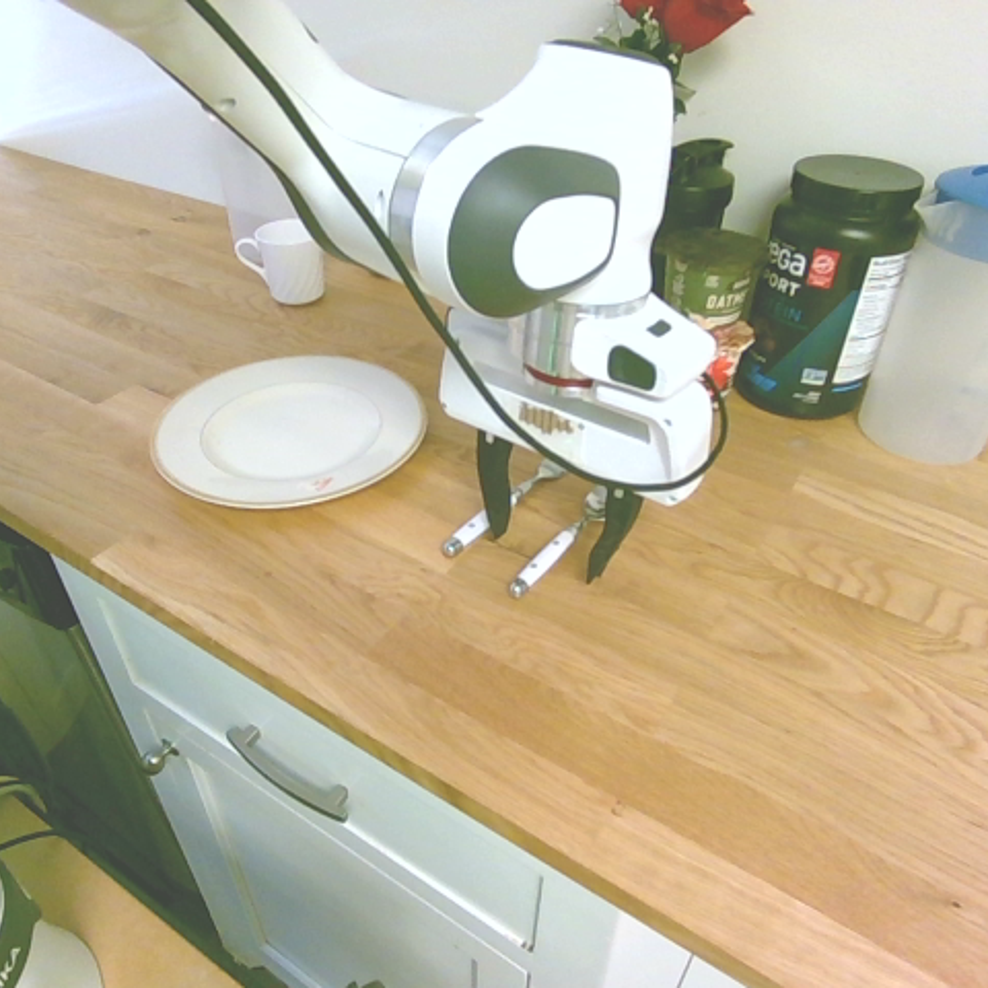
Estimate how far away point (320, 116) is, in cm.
41.7
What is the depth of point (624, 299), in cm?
47.0
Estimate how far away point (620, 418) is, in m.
0.511
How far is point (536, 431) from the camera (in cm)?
55.6
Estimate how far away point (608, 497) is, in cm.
55.1
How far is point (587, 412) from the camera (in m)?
0.525
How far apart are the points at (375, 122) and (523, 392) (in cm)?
20.0
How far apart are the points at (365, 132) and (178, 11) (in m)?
0.160
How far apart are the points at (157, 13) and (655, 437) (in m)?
0.343
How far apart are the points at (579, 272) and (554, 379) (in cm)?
10.8
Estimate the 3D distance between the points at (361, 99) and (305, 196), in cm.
5.9
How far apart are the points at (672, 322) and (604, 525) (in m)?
0.149
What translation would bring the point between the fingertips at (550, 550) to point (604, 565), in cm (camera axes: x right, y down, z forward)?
3.5, 0.8, -4.1
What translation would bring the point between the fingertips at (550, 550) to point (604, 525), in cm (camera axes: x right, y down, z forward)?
3.1, -2.2, -6.0
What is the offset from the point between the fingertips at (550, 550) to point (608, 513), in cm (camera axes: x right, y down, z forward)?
3.3, -3.0, -6.7
